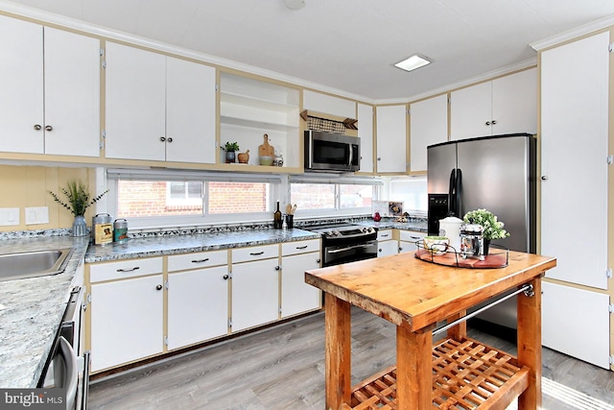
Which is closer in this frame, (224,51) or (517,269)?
(517,269)

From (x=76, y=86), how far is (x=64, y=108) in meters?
0.18

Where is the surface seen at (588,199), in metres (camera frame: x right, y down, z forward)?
(2.12, -0.04, 2.20)

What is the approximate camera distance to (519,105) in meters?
2.85

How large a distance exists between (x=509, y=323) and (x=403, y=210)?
6.47 ft

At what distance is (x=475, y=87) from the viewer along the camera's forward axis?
3.18 m

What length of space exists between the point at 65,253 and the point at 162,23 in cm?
174

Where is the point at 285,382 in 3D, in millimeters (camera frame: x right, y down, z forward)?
(-151, 1238, 2043)

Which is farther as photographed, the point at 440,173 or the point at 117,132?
the point at 440,173

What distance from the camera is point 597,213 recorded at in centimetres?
216

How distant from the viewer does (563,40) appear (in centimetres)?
232

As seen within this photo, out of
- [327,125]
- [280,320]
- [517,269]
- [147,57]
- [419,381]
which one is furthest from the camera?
[327,125]

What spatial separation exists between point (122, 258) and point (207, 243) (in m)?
0.62

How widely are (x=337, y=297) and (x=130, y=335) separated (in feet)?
5.44

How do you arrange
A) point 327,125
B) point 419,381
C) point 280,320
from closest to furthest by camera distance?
point 419,381 < point 280,320 < point 327,125

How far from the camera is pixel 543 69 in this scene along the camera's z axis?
2436mm

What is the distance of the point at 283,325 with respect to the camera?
288 cm

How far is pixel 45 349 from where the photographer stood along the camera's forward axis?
0.76 meters

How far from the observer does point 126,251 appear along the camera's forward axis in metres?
2.12

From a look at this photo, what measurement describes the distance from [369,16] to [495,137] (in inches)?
59.8

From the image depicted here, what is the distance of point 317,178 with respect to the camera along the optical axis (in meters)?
3.81

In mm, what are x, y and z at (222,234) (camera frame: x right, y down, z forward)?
(-856, 300, 2955)

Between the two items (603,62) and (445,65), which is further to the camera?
(445,65)
